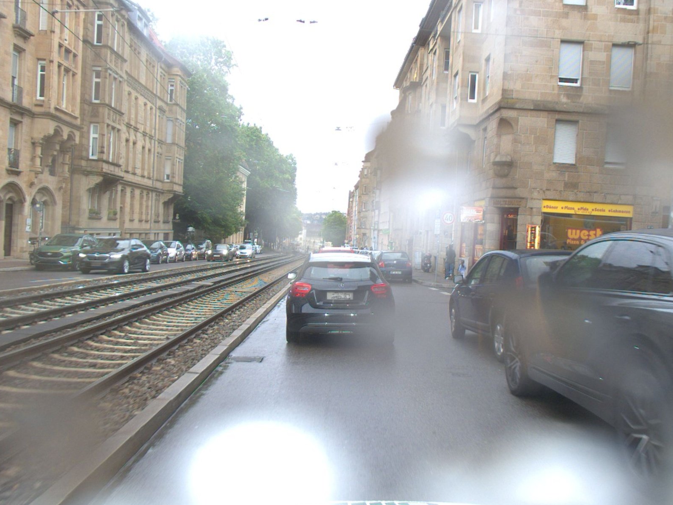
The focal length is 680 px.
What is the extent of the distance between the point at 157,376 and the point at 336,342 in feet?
11.1

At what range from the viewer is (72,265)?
30829 mm

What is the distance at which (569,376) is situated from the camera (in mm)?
5844

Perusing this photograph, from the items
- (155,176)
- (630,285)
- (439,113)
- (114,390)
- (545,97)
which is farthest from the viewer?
(155,176)

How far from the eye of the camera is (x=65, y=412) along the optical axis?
588 cm

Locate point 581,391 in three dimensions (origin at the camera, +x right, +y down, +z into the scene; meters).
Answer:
(2.00, 1.08, 5.55)

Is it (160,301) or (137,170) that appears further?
(137,170)

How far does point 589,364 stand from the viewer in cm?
537

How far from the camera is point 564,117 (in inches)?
1129

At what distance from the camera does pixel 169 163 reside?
65.3 metres

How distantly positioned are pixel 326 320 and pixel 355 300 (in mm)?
520

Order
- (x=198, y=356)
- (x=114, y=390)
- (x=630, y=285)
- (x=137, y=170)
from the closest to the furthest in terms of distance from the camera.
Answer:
(x=630, y=285) < (x=114, y=390) < (x=198, y=356) < (x=137, y=170)

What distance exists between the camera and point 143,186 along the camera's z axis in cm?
5751

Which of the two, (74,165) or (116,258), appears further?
(74,165)

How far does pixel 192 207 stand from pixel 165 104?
11.1m

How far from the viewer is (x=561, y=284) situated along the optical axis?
6464 millimetres

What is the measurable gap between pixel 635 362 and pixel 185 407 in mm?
3886

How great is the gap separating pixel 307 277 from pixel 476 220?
21161 mm

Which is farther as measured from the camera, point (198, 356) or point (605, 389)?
point (198, 356)

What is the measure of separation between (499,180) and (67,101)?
81.5 ft

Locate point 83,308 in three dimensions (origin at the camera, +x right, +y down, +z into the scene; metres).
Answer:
(-5.40, 1.14, 14.68)

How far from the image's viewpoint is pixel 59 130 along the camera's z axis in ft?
124

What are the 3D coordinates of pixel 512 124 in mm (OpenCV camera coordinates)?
(7463, -5156, 28759)
